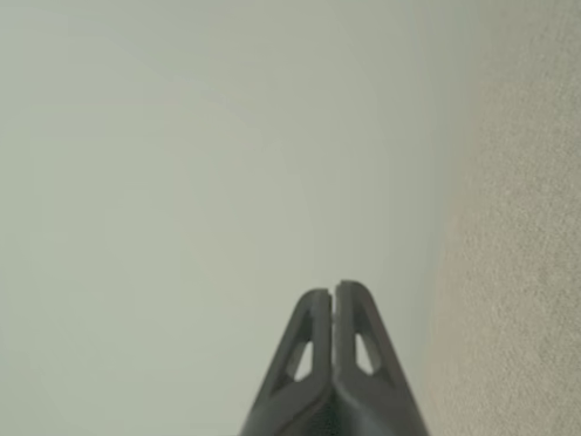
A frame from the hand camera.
the surface at x=566, y=196 depth estimate - 23cm
the surface at x=504, y=261 depth estimate - 30cm
the surface at x=559, y=186 depth estimate - 23cm
the surface at x=554, y=49 depth estimate - 24cm
